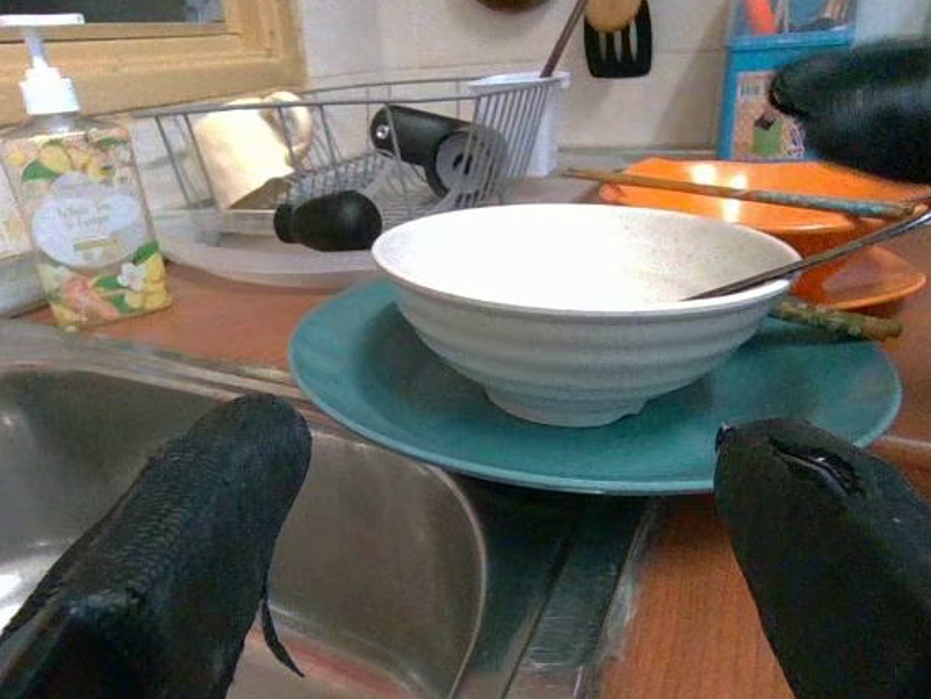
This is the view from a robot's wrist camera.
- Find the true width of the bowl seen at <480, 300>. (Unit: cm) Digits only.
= 11.7
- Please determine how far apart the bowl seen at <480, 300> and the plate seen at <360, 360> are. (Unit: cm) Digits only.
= 9.2
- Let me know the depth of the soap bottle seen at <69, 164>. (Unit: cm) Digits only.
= 38.6
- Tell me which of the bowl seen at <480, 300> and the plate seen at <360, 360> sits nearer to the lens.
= bowl
